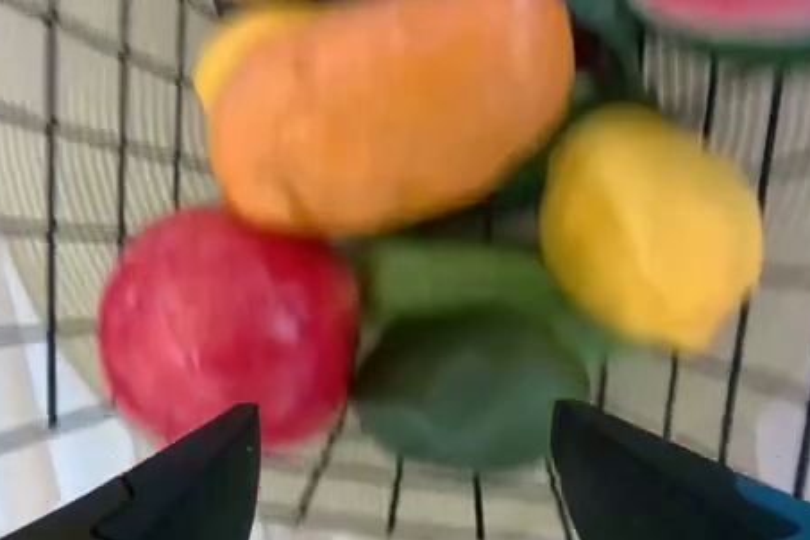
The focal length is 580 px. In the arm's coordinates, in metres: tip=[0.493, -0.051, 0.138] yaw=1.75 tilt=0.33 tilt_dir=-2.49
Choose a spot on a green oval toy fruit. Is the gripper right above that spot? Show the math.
Green oval toy fruit: at (467, 374)
Spot straight below the gripper: (419, 384)
Gap right in the picture ~ 0.014 m
Gap up in the picture ~ 0.004 m
Picture right, in the arm's axes = (cos(yaw), sin(yaw)) = (cos(1.75), sin(1.75)) = (-0.178, 0.984)
Picture up, in the arm's axes = (-sin(yaw), cos(yaw)) = (-0.984, -0.178)
Move = gap right * picture right + gap up * picture up = 0.014 * (-0.178, 0.984) + 0.004 * (-0.984, -0.178) = (-0.006, 0.013) m
New position = tip + move = (0.493, -0.051) + (-0.006, 0.013) = (0.487, -0.038) m
Length of the move = sqrt((-0.006)**2 + 0.013**2) = 0.014 m
Lined up (within 0.02 m)? 0.014 < 0.02, so yes
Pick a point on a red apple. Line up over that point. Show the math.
Red apple: at (229, 301)
Spot straight below the gripper: (419, 384)
Gap right in the picture ~ -0.048 m
Gap up in the picture ~ 0.024 m
Picture right, in the arm's axes = (cos(yaw), sin(yaw)) = (cos(1.75), sin(1.75)) = (-0.178, 0.984)
Picture up, in the arm's axes = (-sin(yaw), cos(yaw)) = (-0.984, -0.178)
Move = gap right * picture right + gap up * picture up = -0.048 * (-0.178, 0.984) + 0.024 * (-0.984, -0.178) = (-0.015, -0.052) m
New position = tip + move = (0.493, -0.051) + (-0.015, -0.052) = (0.478, -0.103) m
Length of the move = sqrt((-0.015)**2 + (-0.052)**2) = 0.054 m
Lined up already (within 0.02 m)? 0.054 >= 0.02, so no
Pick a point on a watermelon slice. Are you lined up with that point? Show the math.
Watermelon slice: at (742, 27)
Spot straight below the gripper: (419, 384)
Gap right in the picture ~ 0.073 m
Gap up in the picture ~ 0.085 m
Picture right, in the arm's axes = (cos(yaw), sin(yaw)) = (cos(1.75), sin(1.75)) = (-0.178, 0.984)
Picture up, in the arm's axes = (-sin(yaw), cos(yaw)) = (-0.984, -0.178)
Move = gap right * picture right + gap up * picture up = 0.073 * (-0.178, 0.984) + 0.085 * (-0.984, -0.178) = (-0.097, 0.057) m
New position = tip + move = (0.493, -0.051) + (-0.097, 0.057) = (0.396, 0.006) m
Length of the move = sqrt((-0.097)**2 + 0.057**2) = 0.113 m
Lined up (within 0.02 m)? 0.113 >= 0.02, so no
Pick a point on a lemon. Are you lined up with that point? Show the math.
Lemon: at (651, 208)
Spot straight below the gripper: (419, 384)
Gap right in the picture ~ 0.059 m
Gap up in the picture ~ 0.047 m
Picture right, in the arm's axes = (cos(yaw), sin(yaw)) = (cos(1.75), sin(1.75)) = (-0.178, 0.984)
Picture up, in the arm's axes = (-sin(yaw), cos(yaw)) = (-0.984, -0.178)
Move = gap right * picture right + gap up * picture up = 0.059 * (-0.178, 0.984) + 0.047 * (-0.984, -0.178) = (-0.057, 0.050) m
New position = tip + move = (0.493, -0.051) + (-0.057, 0.050) = (0.436, -0.001) m
Length of the move = sqrt((-0.057)**2 + 0.050**2) = 0.076 m
Lined up (within 0.02 m)? 0.076 >= 0.02, so no
